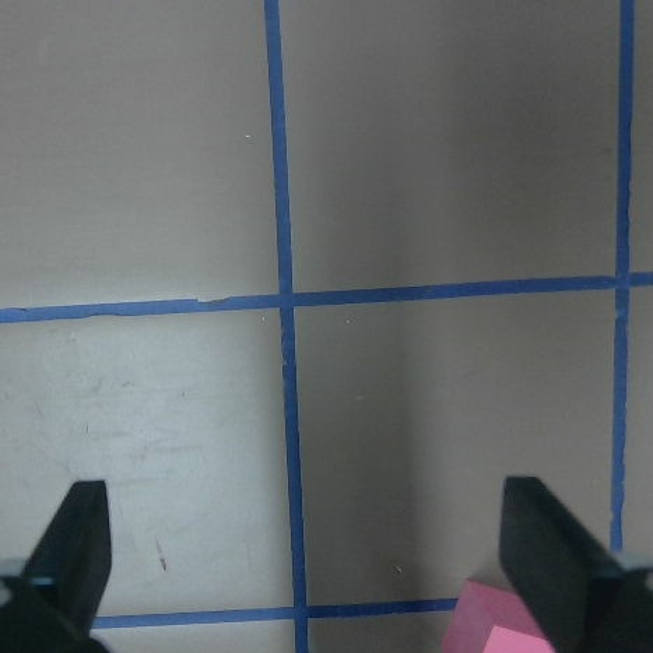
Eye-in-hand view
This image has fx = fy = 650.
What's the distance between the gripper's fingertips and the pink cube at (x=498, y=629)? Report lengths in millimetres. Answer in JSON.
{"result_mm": 346}
